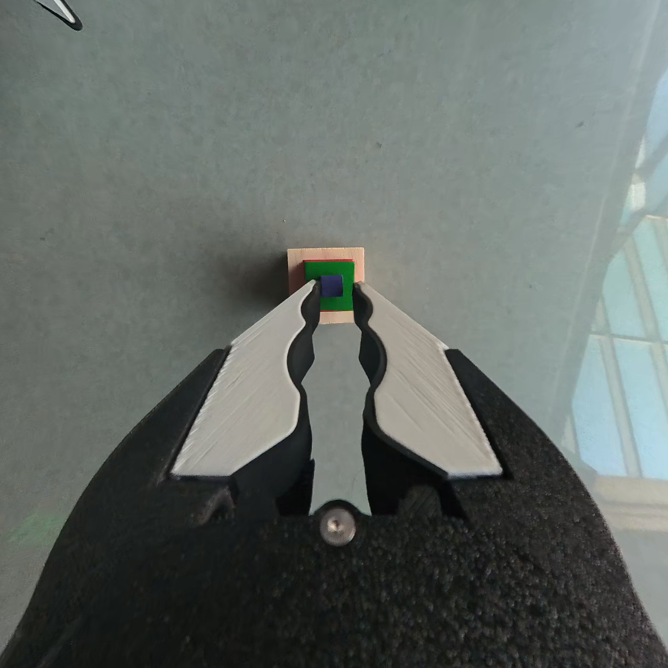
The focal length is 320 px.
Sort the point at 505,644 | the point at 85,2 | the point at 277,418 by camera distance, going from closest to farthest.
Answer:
the point at 505,644, the point at 277,418, the point at 85,2

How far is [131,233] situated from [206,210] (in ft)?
0.193

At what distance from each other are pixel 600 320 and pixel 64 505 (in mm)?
495

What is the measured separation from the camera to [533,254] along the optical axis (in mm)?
269

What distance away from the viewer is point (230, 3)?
214mm

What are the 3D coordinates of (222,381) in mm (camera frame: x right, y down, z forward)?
(-29, 12, 85)

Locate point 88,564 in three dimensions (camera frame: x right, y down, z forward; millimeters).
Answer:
(-38, 36, 53)

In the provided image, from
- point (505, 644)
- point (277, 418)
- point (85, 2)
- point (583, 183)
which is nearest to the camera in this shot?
point (505, 644)

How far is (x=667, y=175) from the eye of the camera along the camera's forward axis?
26.1 cm

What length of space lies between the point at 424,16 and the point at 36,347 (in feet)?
1.265

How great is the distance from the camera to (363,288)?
13.0 centimetres

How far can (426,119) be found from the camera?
0.786 feet

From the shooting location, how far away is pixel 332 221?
25.2 cm

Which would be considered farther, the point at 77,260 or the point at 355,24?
the point at 77,260

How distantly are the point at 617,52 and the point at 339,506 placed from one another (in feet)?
1.245

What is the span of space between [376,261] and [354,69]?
0.465ft

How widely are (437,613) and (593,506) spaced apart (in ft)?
0.121

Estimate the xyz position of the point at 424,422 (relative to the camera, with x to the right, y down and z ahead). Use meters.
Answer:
(0.021, 0.020, 0.074)

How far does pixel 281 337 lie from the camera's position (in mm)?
100

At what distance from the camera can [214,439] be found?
7.1 cm

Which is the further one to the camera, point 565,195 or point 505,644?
point 565,195

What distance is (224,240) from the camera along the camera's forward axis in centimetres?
25.0

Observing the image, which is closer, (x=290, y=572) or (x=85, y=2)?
(x=290, y=572)
